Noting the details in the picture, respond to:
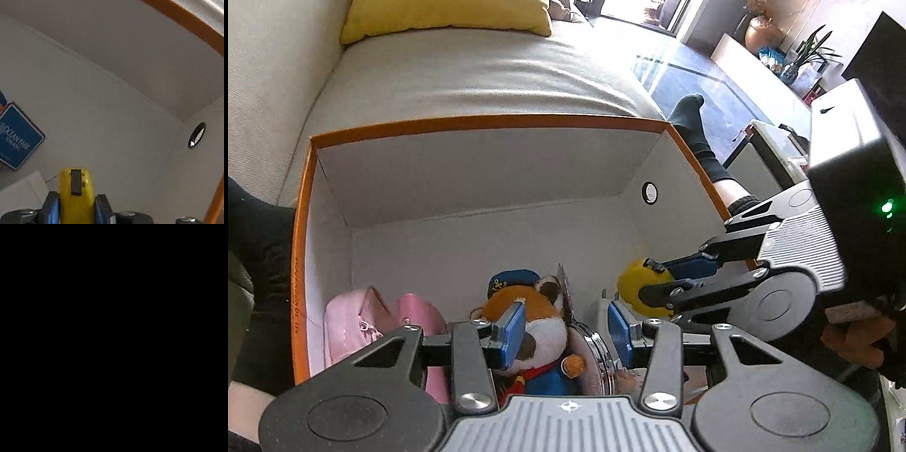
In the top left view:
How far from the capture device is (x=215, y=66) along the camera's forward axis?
7.12 inches

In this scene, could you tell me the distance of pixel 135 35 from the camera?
0.202 m

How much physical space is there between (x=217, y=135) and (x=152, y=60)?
0.080m

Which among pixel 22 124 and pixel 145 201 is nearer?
pixel 22 124

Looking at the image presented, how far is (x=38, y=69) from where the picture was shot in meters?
0.253

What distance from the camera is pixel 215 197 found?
0.436 ft

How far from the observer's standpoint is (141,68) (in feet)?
0.760

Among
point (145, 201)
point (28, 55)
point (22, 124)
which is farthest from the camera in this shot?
point (28, 55)

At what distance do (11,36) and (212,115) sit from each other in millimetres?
203

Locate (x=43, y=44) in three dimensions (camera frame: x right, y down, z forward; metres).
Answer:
(-0.067, -0.068, 0.263)

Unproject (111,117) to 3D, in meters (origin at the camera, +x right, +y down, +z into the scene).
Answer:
(-0.001, 0.005, 0.250)

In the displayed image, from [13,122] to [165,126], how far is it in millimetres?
139

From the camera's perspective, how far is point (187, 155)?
0.207m

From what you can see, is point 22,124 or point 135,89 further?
point 135,89

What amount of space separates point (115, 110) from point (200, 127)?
0.082 metres

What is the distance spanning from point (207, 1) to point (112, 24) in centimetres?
22.9

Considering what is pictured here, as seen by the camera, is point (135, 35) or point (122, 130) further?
point (122, 130)

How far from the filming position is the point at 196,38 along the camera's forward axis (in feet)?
0.568

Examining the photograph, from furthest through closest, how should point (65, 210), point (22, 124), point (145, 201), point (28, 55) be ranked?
point (28, 55)
point (145, 201)
point (22, 124)
point (65, 210)

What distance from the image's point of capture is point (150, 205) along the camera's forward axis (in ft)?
0.727

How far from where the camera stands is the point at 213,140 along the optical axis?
0.172 meters

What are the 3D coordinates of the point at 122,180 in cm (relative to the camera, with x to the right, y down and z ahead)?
(1.0, 5.8, 23.0)

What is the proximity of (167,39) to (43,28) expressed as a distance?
0.129 meters
